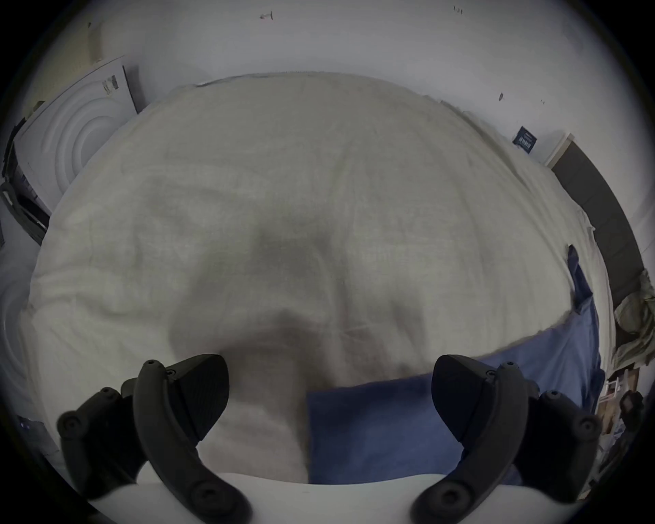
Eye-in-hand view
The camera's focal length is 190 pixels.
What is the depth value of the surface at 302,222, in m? 0.130 m.
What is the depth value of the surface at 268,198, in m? 0.137 m.
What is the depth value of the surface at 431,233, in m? 0.141 m.
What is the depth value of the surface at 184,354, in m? 0.082 m.
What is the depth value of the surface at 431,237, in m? 0.139 m.
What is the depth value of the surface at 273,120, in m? 0.204 m.
